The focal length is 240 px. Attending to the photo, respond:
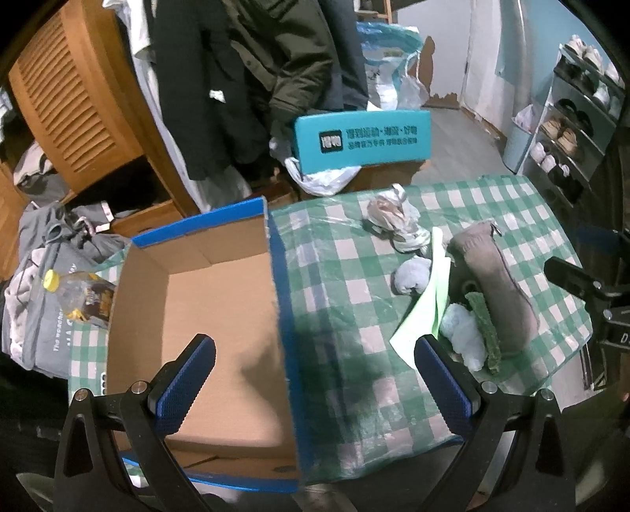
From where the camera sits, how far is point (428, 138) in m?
0.51

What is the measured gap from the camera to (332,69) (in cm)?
40.6

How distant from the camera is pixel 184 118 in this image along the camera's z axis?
0.42 metres

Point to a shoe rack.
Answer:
(570, 118)

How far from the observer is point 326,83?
419mm

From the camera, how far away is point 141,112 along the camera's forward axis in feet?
1.52

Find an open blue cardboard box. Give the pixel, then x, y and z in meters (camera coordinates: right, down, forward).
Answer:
[197, 314], at (-0.178, 0.075, 0.334)

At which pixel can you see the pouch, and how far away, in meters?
(496, 288), 0.267 meters

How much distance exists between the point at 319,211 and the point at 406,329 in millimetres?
226

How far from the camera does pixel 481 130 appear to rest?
119.7 cm

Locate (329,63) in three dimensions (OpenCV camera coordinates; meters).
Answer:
(0.031, -0.405, 0.358)

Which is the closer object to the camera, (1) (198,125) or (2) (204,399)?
(2) (204,399)

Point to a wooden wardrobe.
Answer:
[75, 98]

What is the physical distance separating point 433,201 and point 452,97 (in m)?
1.68

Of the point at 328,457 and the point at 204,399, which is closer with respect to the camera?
the point at 328,457

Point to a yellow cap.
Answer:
[51, 281]

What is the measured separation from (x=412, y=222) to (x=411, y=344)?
0.17 m

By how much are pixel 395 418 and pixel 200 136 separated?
640 millimetres

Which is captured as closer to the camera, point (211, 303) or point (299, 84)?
point (211, 303)

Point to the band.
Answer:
(428, 298)

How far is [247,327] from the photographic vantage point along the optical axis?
31.8 cm

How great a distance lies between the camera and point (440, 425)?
0.21 meters

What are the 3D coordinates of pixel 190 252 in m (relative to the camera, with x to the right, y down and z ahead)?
(-0.188, -0.020, 0.335)
